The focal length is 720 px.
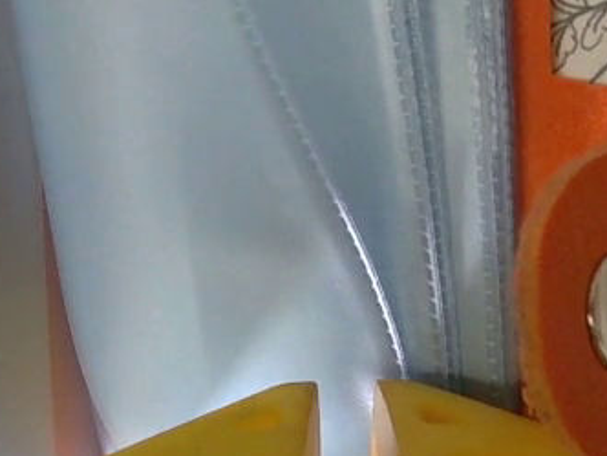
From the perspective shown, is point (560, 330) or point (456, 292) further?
point (456, 292)

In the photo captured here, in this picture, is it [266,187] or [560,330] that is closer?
[560,330]

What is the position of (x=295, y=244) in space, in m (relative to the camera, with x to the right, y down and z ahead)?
(-0.001, 0.002, 0.091)

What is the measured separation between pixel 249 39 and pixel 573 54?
0.126 feet

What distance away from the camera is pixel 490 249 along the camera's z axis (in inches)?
3.21

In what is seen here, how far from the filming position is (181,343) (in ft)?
0.346

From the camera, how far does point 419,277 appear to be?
8.6 centimetres

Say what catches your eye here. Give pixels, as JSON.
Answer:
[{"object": "clear sleeves", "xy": [302, 70]}]

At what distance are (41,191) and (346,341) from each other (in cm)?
5.5

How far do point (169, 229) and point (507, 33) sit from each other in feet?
0.170

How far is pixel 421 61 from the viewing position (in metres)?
0.080

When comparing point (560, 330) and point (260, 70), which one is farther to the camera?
point (260, 70)

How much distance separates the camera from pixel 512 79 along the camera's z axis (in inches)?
3.14

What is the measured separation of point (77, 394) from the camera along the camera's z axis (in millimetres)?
121

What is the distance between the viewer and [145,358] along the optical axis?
0.361 ft

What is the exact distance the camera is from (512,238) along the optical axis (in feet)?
0.266

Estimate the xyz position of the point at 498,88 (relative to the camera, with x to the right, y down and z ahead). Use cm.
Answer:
(2.2, -1.6, 7.9)
